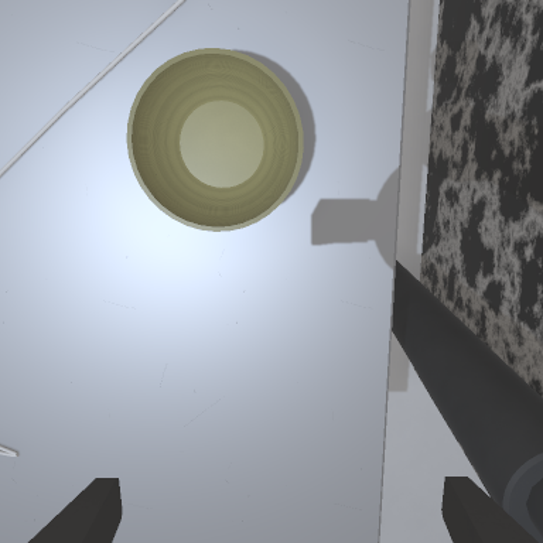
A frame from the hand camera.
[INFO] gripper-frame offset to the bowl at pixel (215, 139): 4 cm to the left, 8 cm up, 22 cm forward.
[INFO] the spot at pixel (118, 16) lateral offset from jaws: 10 cm to the left.
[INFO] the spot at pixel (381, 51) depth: 30 cm.
